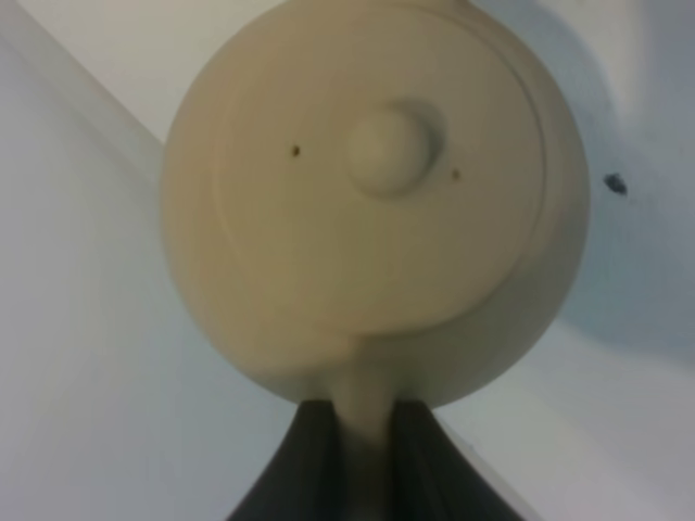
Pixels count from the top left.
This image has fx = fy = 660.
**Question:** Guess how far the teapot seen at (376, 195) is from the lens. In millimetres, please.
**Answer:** Depth: 110 mm.

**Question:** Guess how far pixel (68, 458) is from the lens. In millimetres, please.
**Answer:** Depth: 278 mm.

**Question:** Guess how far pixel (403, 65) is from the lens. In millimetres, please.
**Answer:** Depth: 113 mm.

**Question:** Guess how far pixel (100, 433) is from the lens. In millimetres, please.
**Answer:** Depth: 282 mm.

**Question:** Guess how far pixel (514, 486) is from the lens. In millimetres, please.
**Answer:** Depth: 289 mm.

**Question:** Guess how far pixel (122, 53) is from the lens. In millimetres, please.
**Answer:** Depth: 267 mm.

